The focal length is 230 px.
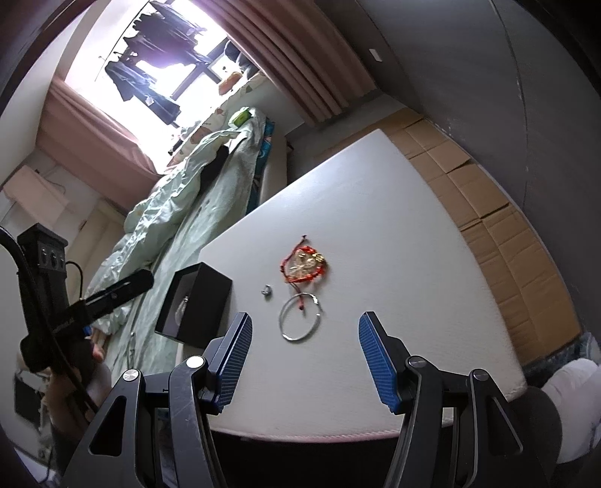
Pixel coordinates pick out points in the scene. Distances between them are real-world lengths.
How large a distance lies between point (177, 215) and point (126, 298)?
74.0cm

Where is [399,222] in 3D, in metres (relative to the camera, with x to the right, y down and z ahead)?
(0.089, -0.034, 0.201)

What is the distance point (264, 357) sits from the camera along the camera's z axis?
225 mm

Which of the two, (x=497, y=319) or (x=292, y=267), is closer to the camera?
(x=497, y=319)

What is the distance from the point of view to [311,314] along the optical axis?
21.7cm

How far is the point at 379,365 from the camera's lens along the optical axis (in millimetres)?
79

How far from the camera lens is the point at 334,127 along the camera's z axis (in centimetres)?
143.4

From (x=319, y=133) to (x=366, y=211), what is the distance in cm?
155.0

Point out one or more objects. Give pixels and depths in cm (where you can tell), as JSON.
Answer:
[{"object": "ring", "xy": [267, 290]}, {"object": "box", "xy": [195, 304], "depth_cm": 28.2}, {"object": "bracelet", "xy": [304, 265]}, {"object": "bangle", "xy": [301, 317]}]

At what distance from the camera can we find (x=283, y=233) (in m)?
0.317

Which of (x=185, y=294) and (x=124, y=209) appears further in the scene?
(x=124, y=209)

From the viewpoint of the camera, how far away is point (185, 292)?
361 millimetres

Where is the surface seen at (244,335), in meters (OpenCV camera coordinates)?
(-0.027, 0.035, 0.100)

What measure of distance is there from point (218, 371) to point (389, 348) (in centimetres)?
6.5

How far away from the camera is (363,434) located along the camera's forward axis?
0.123 meters

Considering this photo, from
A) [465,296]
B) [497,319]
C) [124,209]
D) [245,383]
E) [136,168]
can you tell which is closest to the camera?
[497,319]

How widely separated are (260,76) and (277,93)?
0.192m

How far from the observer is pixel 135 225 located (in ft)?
4.403
